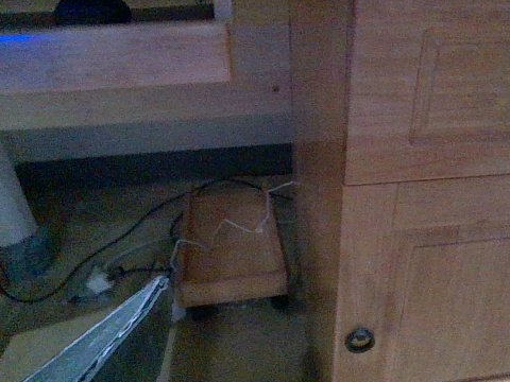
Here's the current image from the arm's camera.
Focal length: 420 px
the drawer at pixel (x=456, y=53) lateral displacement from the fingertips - Right by 4.9 inches.
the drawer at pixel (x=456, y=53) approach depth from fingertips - 12.4 inches.
